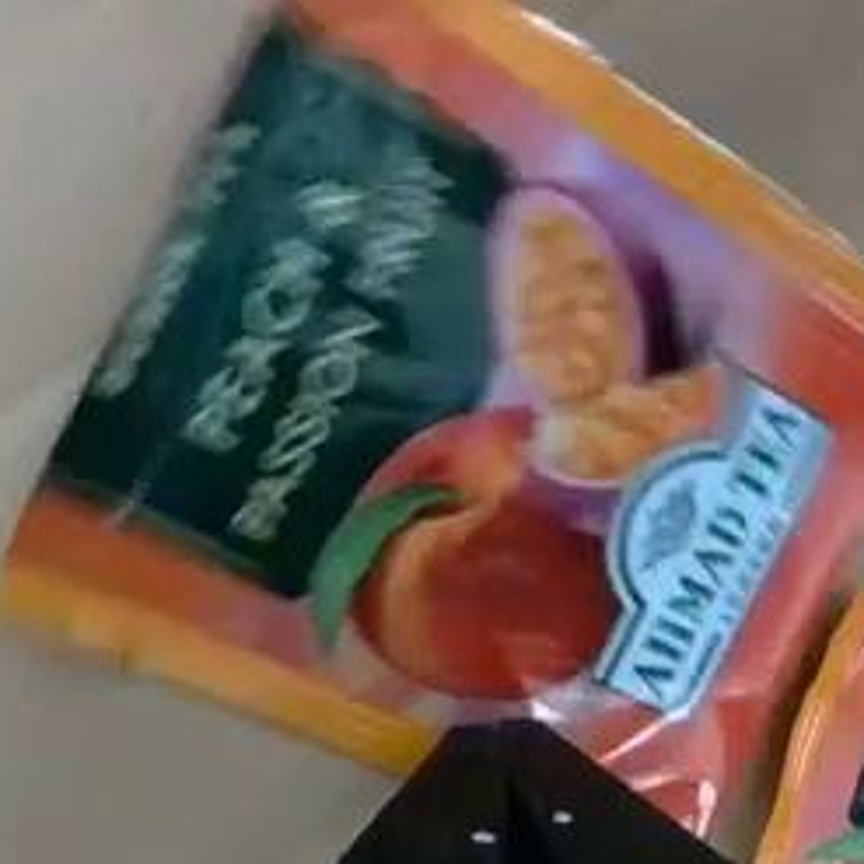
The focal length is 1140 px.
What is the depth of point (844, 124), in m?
0.121
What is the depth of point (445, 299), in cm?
9.6
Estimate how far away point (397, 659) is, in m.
0.099
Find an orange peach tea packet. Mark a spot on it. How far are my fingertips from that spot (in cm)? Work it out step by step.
Where the fingertips would meet: pixel (469, 759), depth ≈ 11.0 cm
Orange peach tea packet: pixel (505, 404), depth ≈ 9.8 cm
Ahead = object depth - fingertip depth = 9.8 - 11.0 = -1.2 cm
Right of the fingertips ≈ 0.2 cm
Down from the fingertips ≈ -3.3 cm
Total distance = √(ahead² + right² + down²) = √((-1.2)² + 0.2² + (-3.3)²) = 3.5 cm
